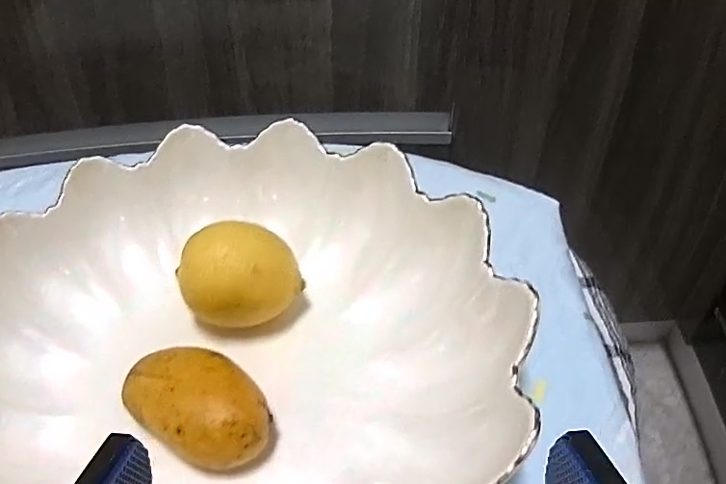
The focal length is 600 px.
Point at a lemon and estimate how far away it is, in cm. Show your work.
Location: (238, 272)
Opposite edges: (181, 294), (294, 257)
Apparent span = sqrt((294 - 181)**2 + (294 - 257)**2) = 119 px
Actual span ~ 6.0 cm
Depth = focal length * actual span / apparent span = 600 * 6.0 / 119 = 30.3 cm
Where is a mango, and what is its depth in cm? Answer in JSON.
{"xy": [196, 407], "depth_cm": 24.2}
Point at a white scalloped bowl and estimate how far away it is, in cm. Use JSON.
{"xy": [30, 345], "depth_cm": 28.8}
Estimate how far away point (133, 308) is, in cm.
32.6
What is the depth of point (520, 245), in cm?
35.0
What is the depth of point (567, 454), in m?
0.102
